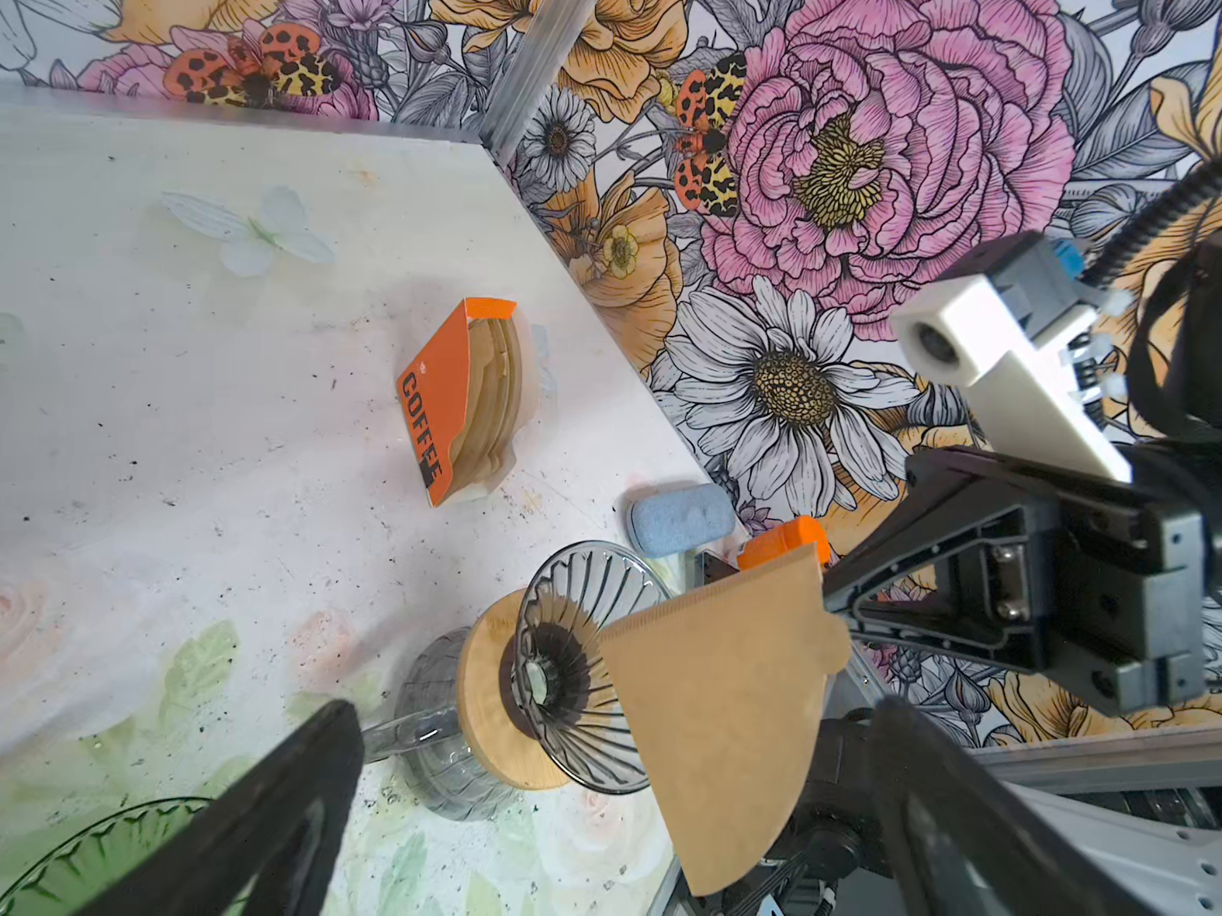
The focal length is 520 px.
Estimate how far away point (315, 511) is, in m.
0.37
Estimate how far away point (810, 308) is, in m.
0.61
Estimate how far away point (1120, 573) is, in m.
0.17
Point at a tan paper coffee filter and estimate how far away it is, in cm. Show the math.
Pixel: (722, 665)
Endpoints: (644, 765), (824, 693)
Size in the image = sqrt((824 - 644)^2 + (765 - 693)^2) = 194 px
Physical size: about 7.0 cm
Depth = focal length * physical size / size in the image = 520 * 7.0 / 194 = 18.8 cm
